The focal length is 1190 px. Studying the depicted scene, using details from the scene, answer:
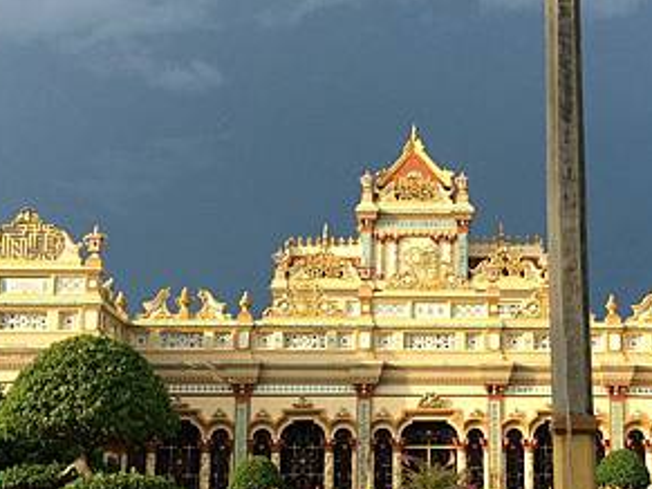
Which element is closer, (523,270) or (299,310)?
(299,310)

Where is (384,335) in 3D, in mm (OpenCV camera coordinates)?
(1701, 2650, 34636)

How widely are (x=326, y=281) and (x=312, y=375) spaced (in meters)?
8.56

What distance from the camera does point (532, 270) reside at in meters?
42.4

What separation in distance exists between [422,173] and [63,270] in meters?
17.8

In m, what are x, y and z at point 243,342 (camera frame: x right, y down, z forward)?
(-2.38, 2.82, 34.59)

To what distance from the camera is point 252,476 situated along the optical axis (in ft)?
91.3

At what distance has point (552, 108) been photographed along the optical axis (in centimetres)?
525

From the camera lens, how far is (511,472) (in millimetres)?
33787

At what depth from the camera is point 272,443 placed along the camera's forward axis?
3402cm

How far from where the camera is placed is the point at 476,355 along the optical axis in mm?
34046

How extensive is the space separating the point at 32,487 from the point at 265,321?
25.1m

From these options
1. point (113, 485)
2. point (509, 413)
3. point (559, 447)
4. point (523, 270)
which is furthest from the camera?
point (523, 270)

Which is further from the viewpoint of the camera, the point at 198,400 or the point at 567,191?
the point at 198,400

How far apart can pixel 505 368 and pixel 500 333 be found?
126 centimetres

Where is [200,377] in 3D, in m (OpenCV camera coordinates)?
(-3.57, 3.82, 34.29)

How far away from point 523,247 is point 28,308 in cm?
2402

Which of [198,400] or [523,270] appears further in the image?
[523,270]

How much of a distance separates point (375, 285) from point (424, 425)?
14.8 ft

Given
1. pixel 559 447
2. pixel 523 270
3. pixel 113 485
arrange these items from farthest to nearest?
pixel 523 270 → pixel 113 485 → pixel 559 447

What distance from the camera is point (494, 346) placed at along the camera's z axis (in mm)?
34172

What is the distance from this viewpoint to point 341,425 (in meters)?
33.9

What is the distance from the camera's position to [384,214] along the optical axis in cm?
4521
